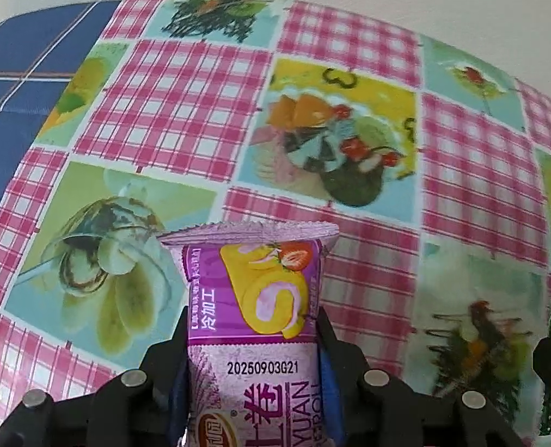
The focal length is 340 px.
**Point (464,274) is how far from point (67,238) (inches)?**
9.9 in

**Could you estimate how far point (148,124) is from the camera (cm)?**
21.5 cm

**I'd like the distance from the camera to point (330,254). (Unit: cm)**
18.8 cm

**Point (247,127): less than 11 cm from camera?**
no

